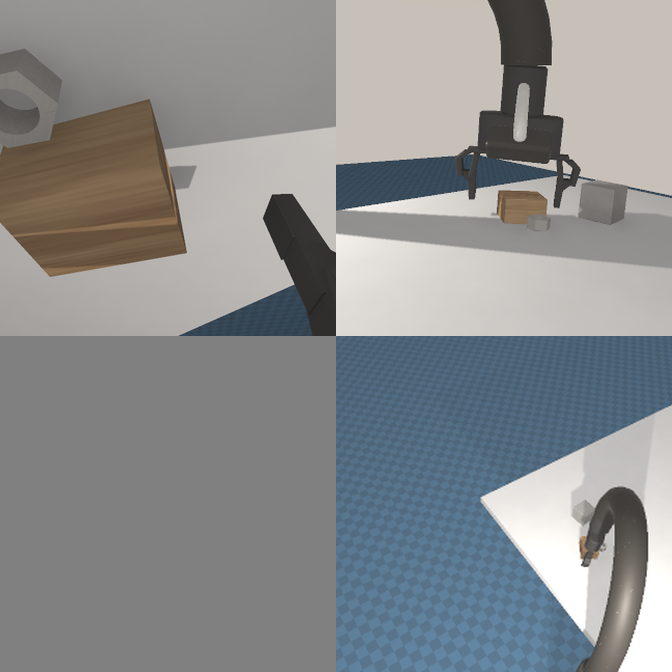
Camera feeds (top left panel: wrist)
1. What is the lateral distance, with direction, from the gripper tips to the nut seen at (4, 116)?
4.0 centimetres left
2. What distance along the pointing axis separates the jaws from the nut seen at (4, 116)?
1.2 centimetres
